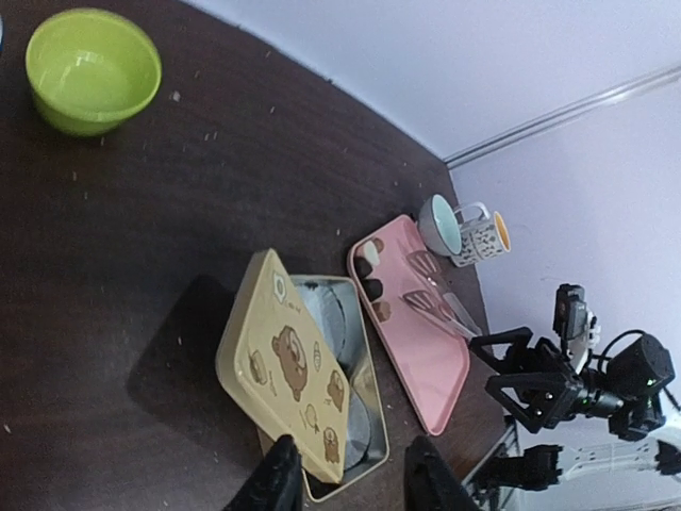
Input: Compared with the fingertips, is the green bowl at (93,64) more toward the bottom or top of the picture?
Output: The green bowl at (93,64) is nearer the top of the picture than the fingertips.
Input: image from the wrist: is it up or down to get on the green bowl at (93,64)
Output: Go up.
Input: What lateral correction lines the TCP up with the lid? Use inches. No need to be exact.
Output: 2 in to the left or so.
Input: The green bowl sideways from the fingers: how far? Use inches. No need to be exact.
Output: 9 in to the left to line up with the green bowl.
